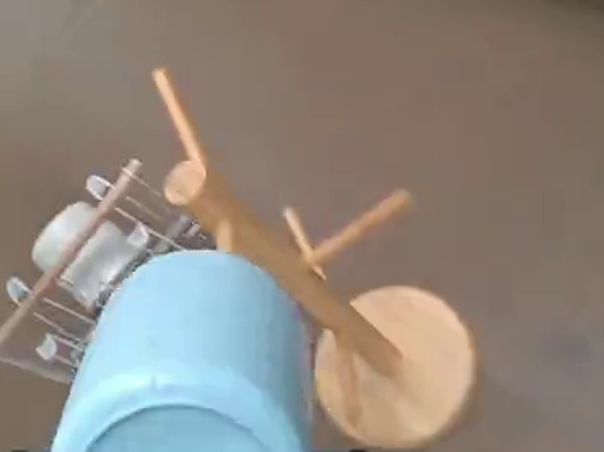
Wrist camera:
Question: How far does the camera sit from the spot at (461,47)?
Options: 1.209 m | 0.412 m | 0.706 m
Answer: 0.706 m

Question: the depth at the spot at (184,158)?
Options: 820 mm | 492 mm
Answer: 820 mm

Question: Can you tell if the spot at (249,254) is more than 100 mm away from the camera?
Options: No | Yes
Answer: Yes

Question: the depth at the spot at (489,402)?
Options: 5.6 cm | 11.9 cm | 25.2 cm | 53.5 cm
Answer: 53.5 cm

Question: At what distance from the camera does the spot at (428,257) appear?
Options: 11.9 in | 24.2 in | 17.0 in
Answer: 24.2 in

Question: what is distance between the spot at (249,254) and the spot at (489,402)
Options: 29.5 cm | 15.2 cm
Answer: 29.5 cm

